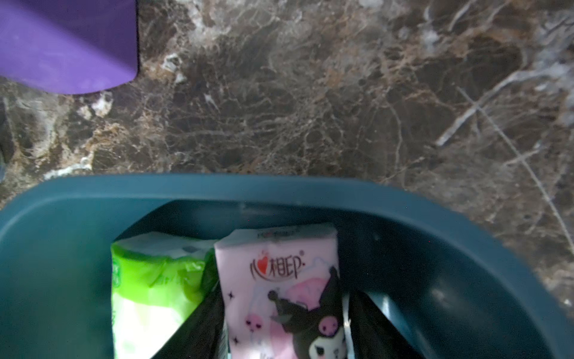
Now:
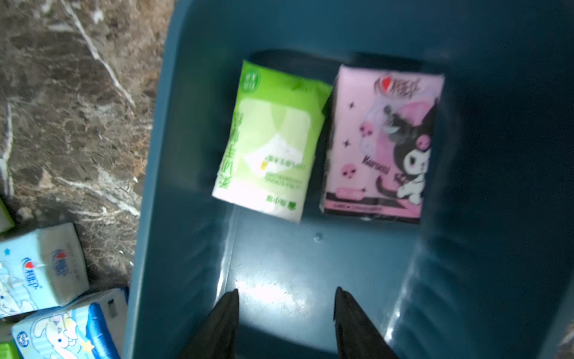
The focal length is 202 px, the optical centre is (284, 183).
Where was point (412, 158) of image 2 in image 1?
[318, 348]
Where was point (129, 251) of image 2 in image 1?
out of view
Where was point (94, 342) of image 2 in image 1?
out of view
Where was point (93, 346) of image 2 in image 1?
out of view
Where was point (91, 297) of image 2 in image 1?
out of view
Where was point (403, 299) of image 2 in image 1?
out of view
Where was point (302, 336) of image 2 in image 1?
out of view
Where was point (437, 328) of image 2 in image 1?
out of view
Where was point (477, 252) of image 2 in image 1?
out of view
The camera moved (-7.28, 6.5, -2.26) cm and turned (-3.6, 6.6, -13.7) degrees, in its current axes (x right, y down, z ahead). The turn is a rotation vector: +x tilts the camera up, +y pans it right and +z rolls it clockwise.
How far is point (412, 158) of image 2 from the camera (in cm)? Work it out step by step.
In image 1: (318, 348)
Lens distortion: small, but non-square pixels can throw off triangulation
Depth by eye ≈ 10.1 cm
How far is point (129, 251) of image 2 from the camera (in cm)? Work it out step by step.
In image 1: out of view, so can't triangulate
Depth by eye ≈ 16.2 cm
